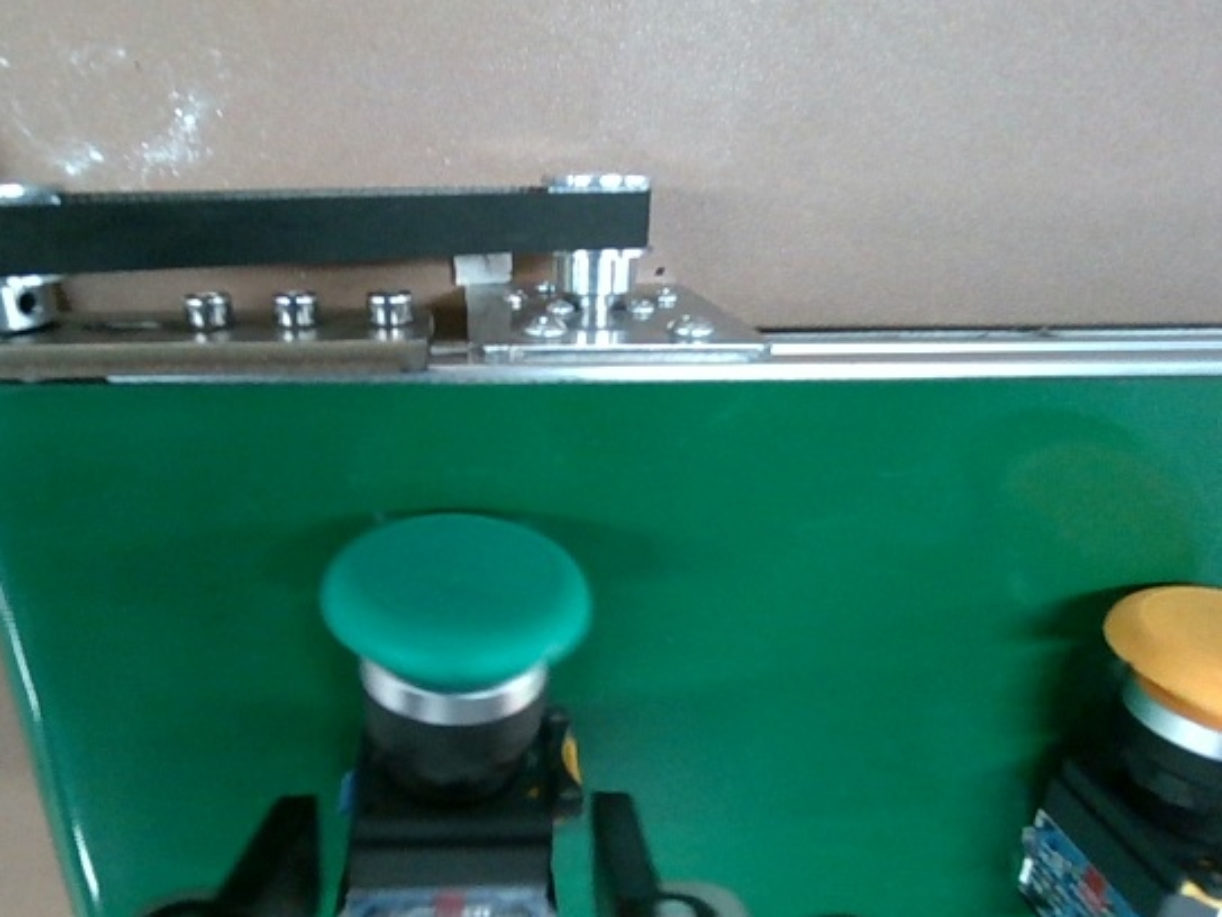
Query: To get the green-capped button at column 454, row 601 sliding toward the orange-yellow button at column 1164, row 630, which side of it do I hit, right or left, camera view?
Result: left
Query: Does the orange-yellow button at column 1164, row 630 come after or before the image centre in a right-to-left scan?
Result: before
